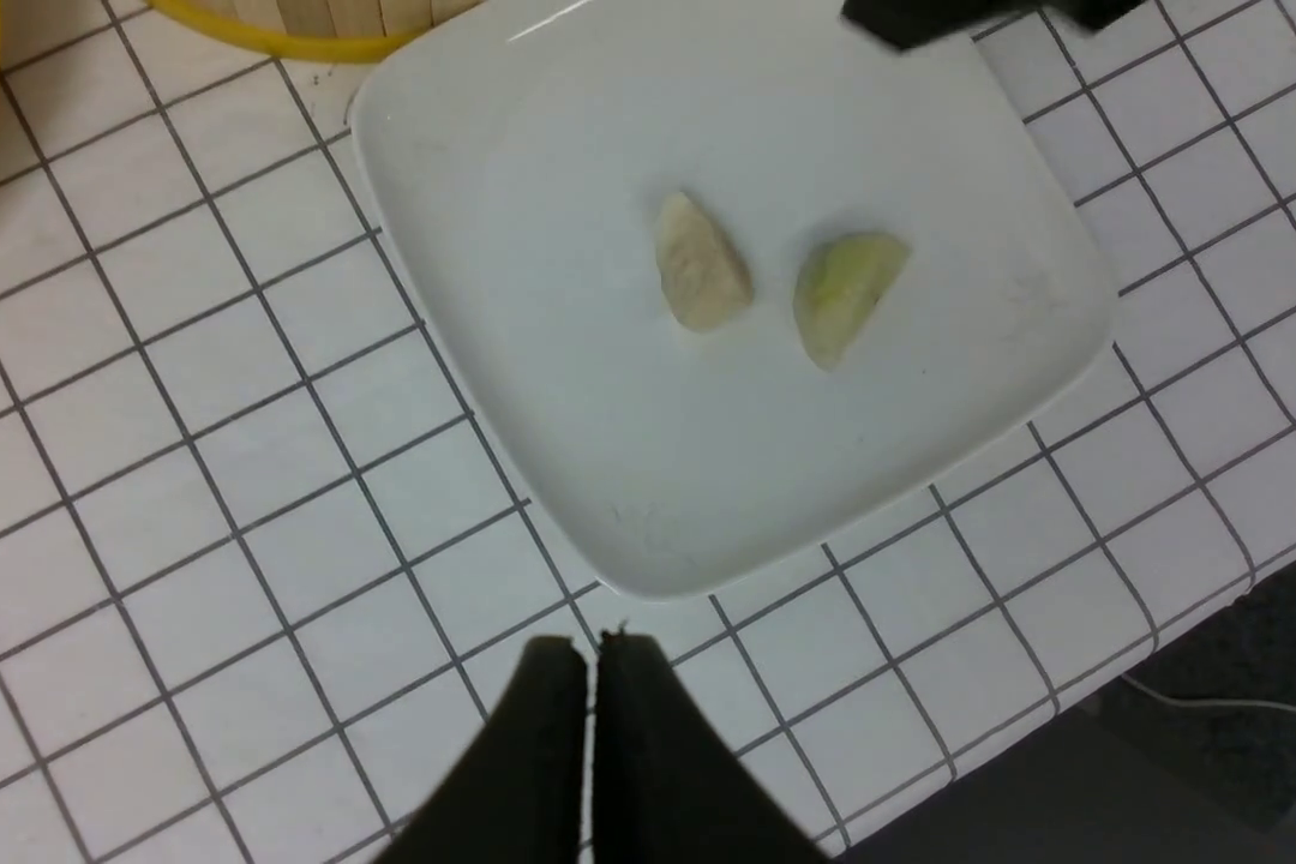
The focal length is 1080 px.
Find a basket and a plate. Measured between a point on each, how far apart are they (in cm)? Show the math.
Basket: pixel (354, 43), depth ≈ 40.9 cm
Plate: pixel (701, 454), depth ≈ 40.6 cm
Difference in the image plane ≈ 20.2 cm
Depth difference = 40.9 - 40.6 = 0.3 cm
Straight-line distance = √(difference in the image plane² + depth difference²) = √(20.2² + 0.3²) = 20.2 cm
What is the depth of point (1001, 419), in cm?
40.8
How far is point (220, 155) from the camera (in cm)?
41.4
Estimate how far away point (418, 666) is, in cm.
39.2
